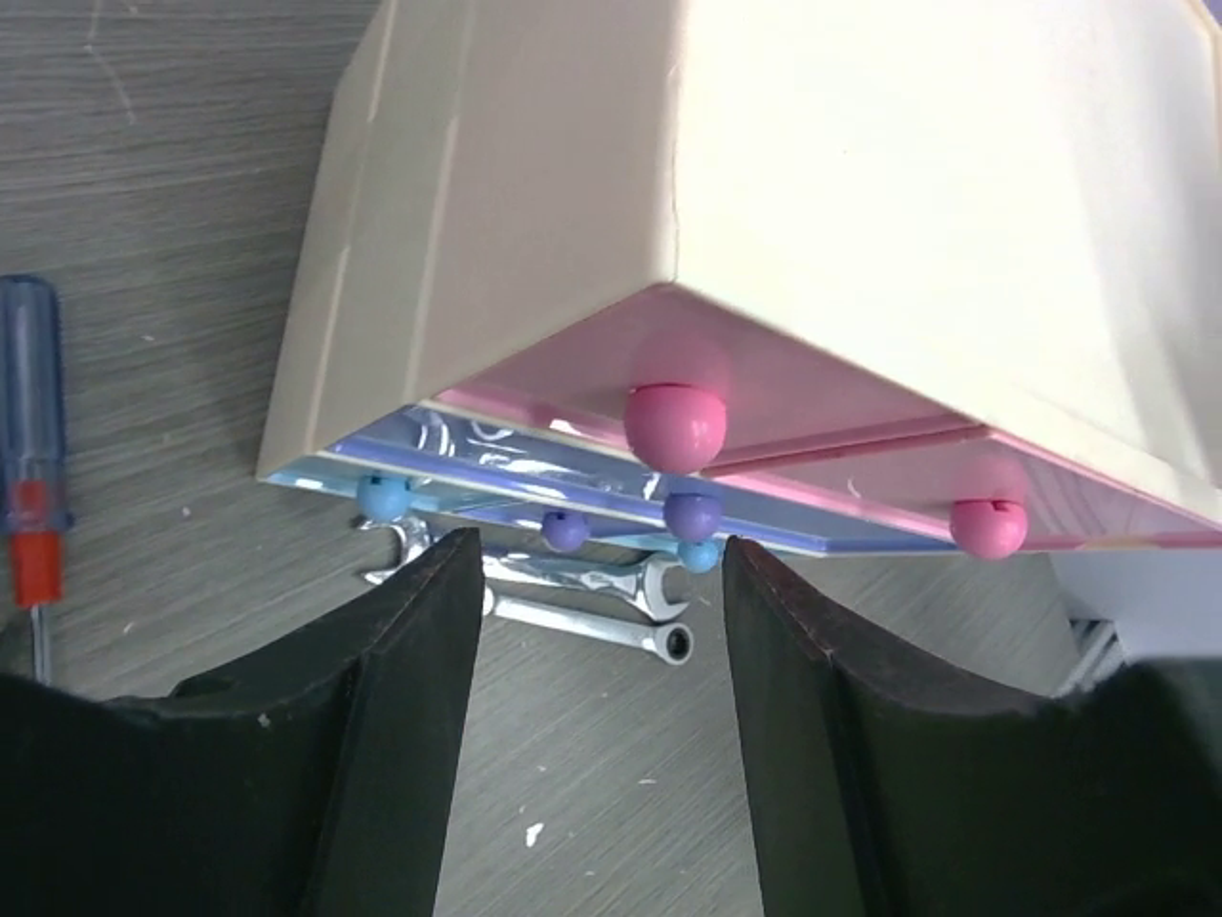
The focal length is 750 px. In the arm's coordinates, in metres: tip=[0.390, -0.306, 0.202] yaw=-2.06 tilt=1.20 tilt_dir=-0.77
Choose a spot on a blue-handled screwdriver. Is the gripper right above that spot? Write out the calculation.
Blue-handled screwdriver: pixel (31, 367)
Going straight down, the gripper lands at: (335, 585)
Offset right in the picture ≈ -0.104 m
Offset up in the picture ≈ 0.061 m
Picture right, in the arm's axes = (cos(yaw), sin(yaw)) = (cos(-2.06), sin(-2.06)) = (-0.470, -0.883)
Picture up, in the arm's axes = (-sin(yaw), cos(yaw)) = (0.883, -0.470)
Move = offset right × picture right + offset up × picture up = -0.104 × (-0.470, -0.883) + 0.061 × (0.883, -0.470) = (0.103, 0.063) m
New position = tip + move = (0.390, -0.306) + (0.103, 0.063) = (0.493, -0.243) m
Length of the move = √(0.103² + 0.063²) = 0.121 m
Lined up (within 0.02 m)? 0.121 ≥ 0.02, so no
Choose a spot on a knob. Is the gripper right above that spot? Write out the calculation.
Knob: pixel (673, 421)
Going straight down, the gripper lands at: (335, 585)
Offset right in the picture ≈ -0.006 m (measured in the arm's xy plane; from this camera angle, the point appears right of the landing spot)
Offset up in the picture ≈ 0.018 m
Picture right, in the arm's axes = (cos(yaw), sin(yaw)) = (cos(-2.06), sin(-2.06)) = (-0.470, -0.883)
Picture up, in the arm's axes = (-sin(yaw), cos(yaw)) = (0.883, -0.470)
Move = offset right × picture right + offset up × picture up = -0.006 × (-0.470, -0.883) + 0.018 × (0.883, -0.470) = (0.019, -0.003) m
New position = tip + move = (0.390, -0.306) + (0.019, -0.003) = (0.409, -0.309) m
Length of the move = √(0.019² + (-0.003)²) = 0.019 m
Lined up (within 0.02 m)? 0.019 < 0.02, so yes
